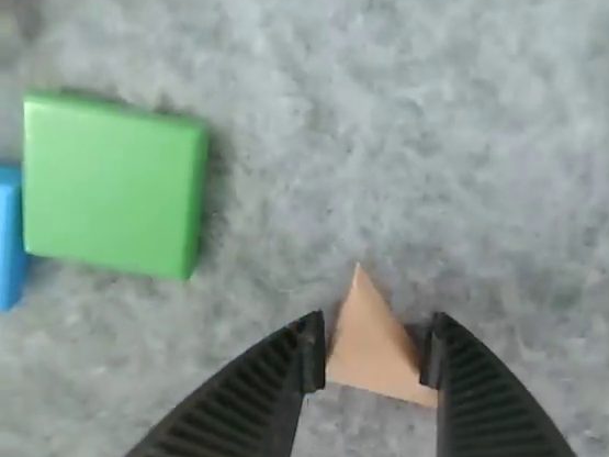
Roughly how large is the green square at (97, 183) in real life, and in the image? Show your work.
Real size: about 3.7 cm
Edges: (25, 173), (201, 198)
Apparent size = sqrt((201 - 25)^2 + (198 - 173)^2) = 178 px
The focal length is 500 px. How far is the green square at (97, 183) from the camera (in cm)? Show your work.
Distance = focal length * real size / apparent size = 500 * 3.7 / 178 = 10.4 cm
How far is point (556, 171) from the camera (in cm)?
11.0
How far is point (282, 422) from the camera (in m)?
0.10
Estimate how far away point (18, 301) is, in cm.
12.7
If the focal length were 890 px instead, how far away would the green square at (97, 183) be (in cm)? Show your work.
Distance = focal length * real size / apparent size = 890 * 3.7 / 178 = 18.5 cm
